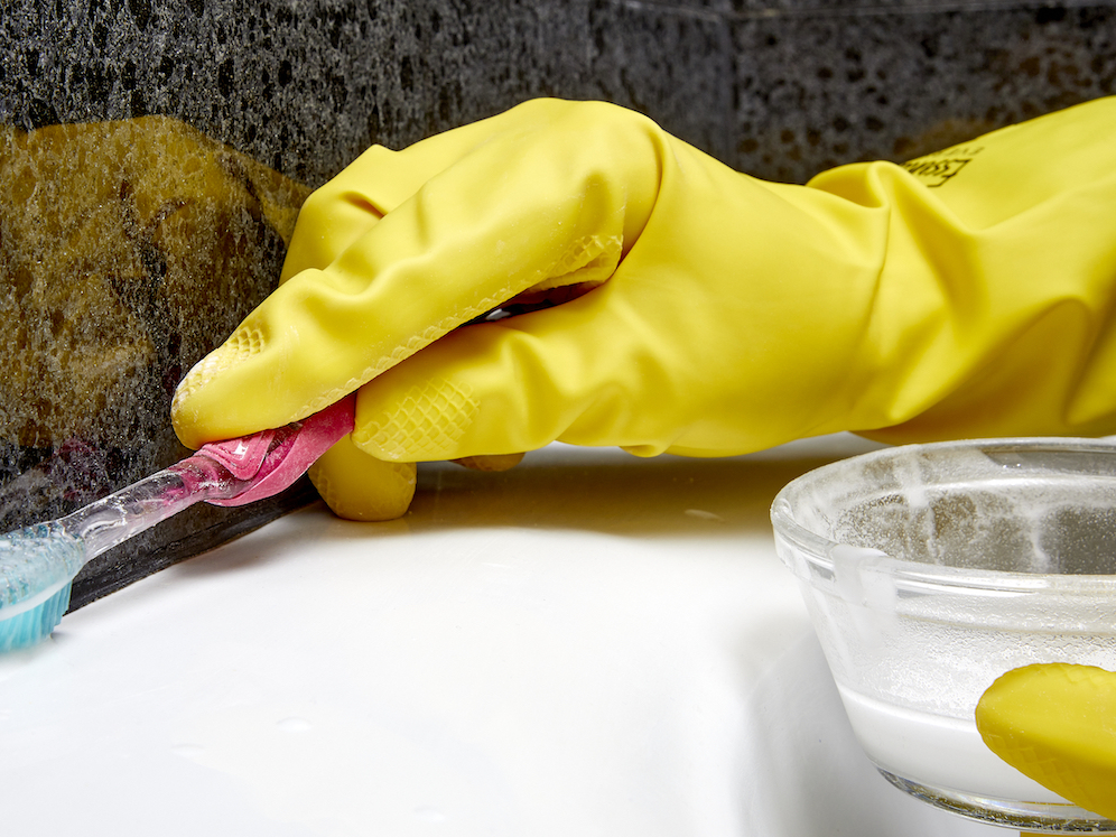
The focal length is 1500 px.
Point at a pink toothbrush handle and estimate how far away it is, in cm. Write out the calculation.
Location: (279, 452)
Endpoints: (206, 499), (354, 416)
Size in the image = √((354 − 206)² + (499 − 416)²) = 170 px
Physical size ≈ 3.4 cm
Depth = focal length × physical size / size in the image = 1500 × 3.4 / 170 = 30.0 cm
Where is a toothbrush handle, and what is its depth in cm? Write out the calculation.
Location: (213, 479)
Endpoints: (67, 532), (353, 422)
Size in the image = √((353 − 67)² + (532 − 422)²) = 306 px
Physical size ≈ 5.9 cm
Depth = focal length × physical size / size in the image = 1500 × 5.9 / 306 = 28.9 cm
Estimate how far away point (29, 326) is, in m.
0.277
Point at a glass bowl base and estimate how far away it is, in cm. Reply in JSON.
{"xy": [1013, 809], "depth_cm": 22.9}
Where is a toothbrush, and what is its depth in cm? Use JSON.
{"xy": [58, 550], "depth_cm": 26.0}
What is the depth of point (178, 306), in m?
0.316
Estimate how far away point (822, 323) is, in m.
0.312
